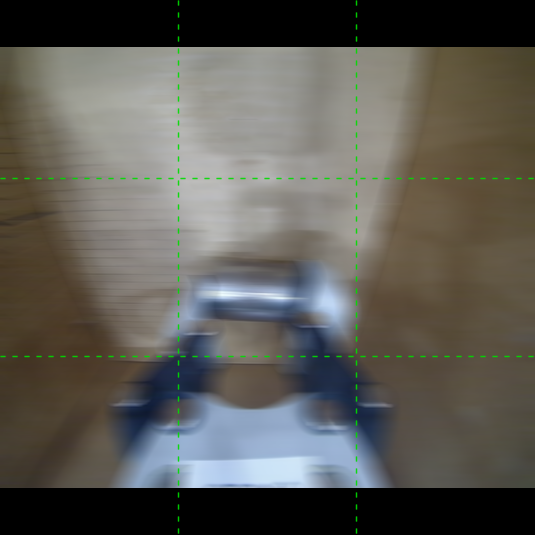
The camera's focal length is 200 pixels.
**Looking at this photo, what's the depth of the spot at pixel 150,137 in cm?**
Looks like 10.6 cm.

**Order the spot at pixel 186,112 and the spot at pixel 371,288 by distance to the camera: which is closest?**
I'd say the spot at pixel 186,112.

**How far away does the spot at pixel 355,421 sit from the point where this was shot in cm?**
About 6.3 cm.

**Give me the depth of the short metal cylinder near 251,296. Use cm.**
The short metal cylinder near 251,296 sits about 10.8 cm away.

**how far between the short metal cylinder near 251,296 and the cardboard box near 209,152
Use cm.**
I get 8.3 cm.

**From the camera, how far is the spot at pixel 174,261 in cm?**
Maybe 14.3 cm.

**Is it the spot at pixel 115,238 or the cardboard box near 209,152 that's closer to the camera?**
The nearer one is the cardboard box near 209,152.

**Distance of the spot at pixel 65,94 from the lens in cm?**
It's 9.4 cm away.

